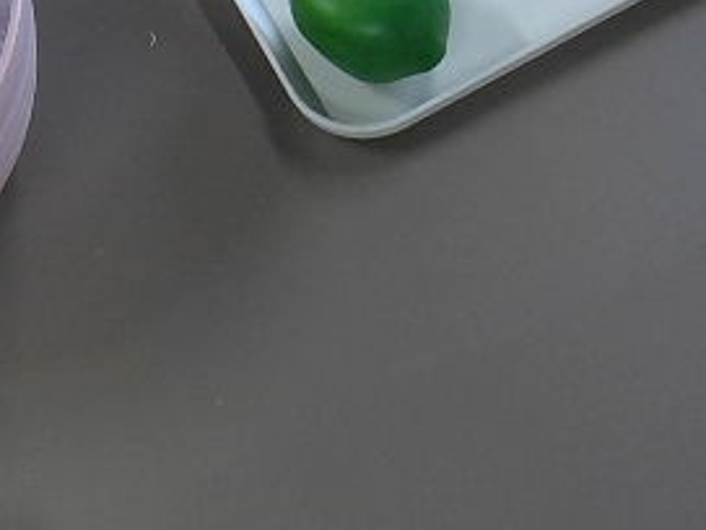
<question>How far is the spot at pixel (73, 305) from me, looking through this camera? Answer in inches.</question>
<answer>In this image, the depth of the spot at pixel (73, 305) is roughly 18.9 inches.</answer>
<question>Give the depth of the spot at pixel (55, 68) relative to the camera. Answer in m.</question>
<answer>The spot at pixel (55, 68) is at a depth of 0.524 meters.</answer>
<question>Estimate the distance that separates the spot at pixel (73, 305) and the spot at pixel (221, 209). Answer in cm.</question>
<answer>As the crow flies, the spot at pixel (73, 305) to the spot at pixel (221, 209) is 7.1 centimeters.</answer>
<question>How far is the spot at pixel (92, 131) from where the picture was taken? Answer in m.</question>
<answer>The distance from the camera to the spot at pixel (92, 131) is 0.510 meters.</answer>
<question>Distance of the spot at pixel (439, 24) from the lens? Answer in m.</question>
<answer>In this image, the depth of the spot at pixel (439, 24) is roughly 0.480 meters.</answer>
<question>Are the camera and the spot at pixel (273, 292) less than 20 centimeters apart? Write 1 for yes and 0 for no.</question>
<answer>0</answer>
